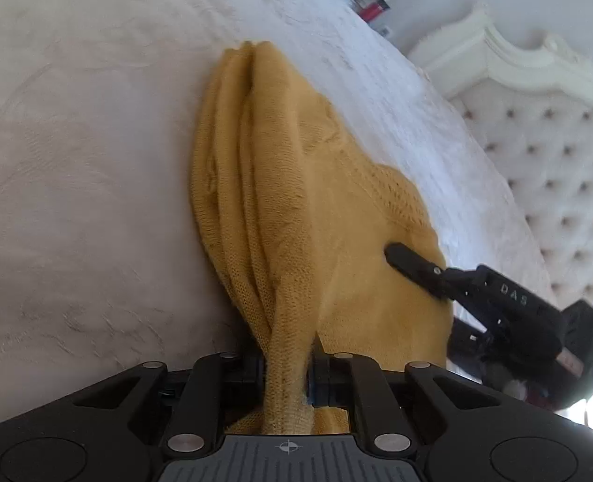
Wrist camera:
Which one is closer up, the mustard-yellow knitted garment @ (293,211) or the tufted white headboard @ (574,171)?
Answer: The mustard-yellow knitted garment
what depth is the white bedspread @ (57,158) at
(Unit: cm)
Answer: Around 8.9 centimetres
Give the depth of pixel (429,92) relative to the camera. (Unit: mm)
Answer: Around 962 millimetres
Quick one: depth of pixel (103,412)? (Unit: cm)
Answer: Around 6.2 centimetres
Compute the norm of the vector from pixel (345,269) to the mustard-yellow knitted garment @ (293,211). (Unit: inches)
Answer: Around 2.2 inches
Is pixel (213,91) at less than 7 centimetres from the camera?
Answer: No
